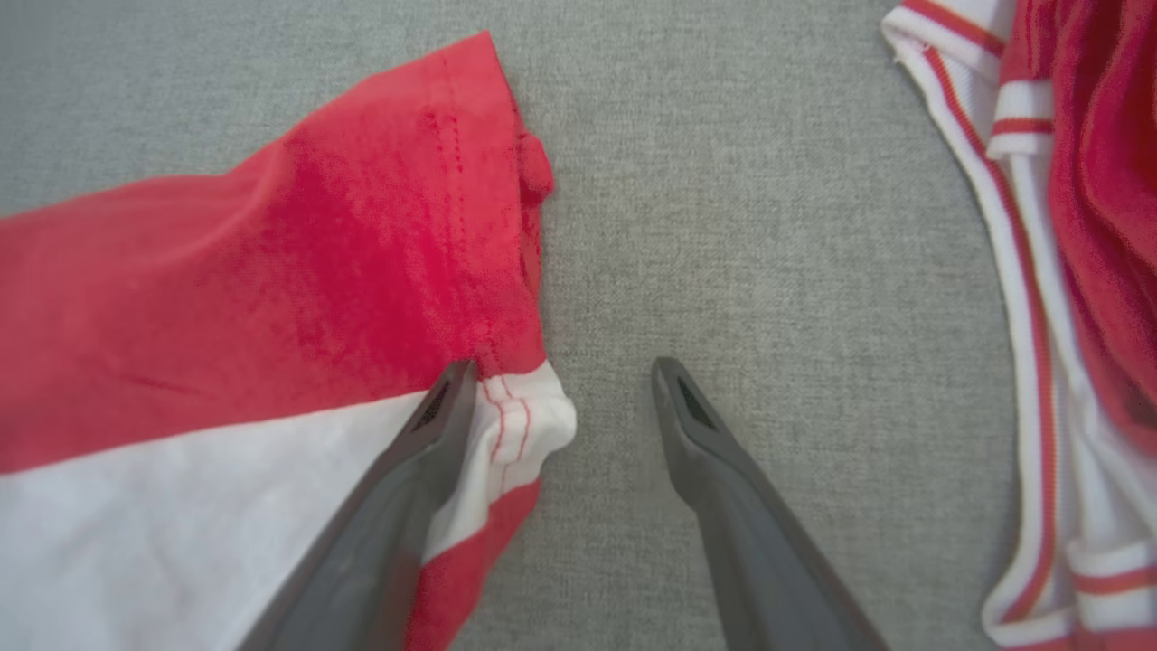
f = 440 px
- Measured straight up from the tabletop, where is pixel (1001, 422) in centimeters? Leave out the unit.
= 0
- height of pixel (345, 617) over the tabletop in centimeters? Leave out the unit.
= 5
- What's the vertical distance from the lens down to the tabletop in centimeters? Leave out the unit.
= 10
